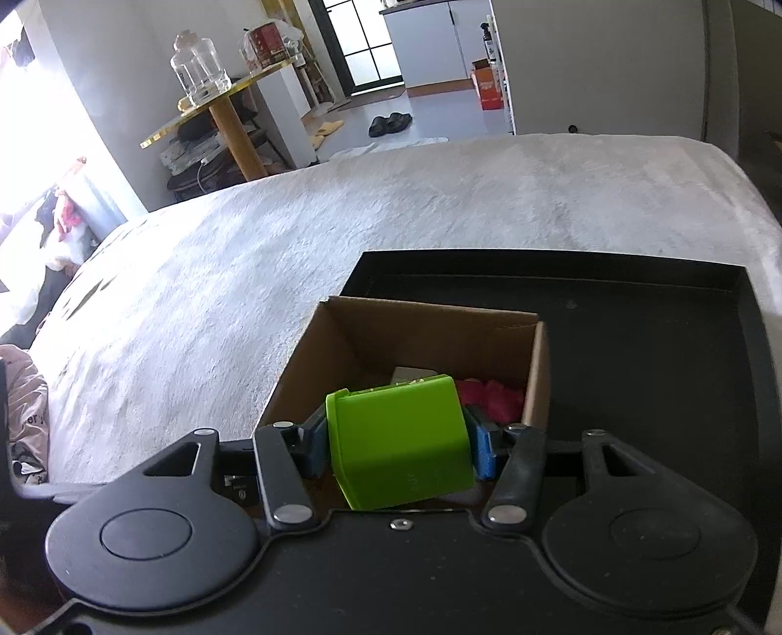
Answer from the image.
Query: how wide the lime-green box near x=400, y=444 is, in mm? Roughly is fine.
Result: 44 mm
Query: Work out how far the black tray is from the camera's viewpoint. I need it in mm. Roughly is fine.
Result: 241 mm
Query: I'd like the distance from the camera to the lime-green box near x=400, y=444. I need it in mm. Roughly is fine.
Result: 110 mm
